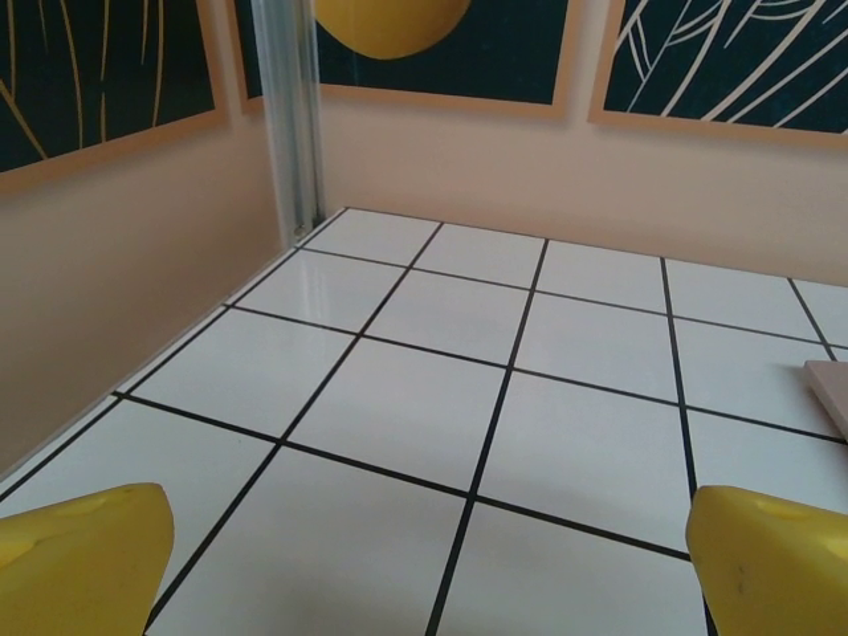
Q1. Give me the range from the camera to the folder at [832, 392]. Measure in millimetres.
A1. About 288 millimetres.

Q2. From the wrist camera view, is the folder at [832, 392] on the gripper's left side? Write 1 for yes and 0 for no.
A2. 0

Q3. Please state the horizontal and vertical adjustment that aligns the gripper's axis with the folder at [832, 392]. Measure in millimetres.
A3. 226 millimetres to the right, 91 millimetres down.

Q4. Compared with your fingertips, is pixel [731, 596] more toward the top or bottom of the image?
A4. Bottom.

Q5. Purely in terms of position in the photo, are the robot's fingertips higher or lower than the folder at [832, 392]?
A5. Lower.

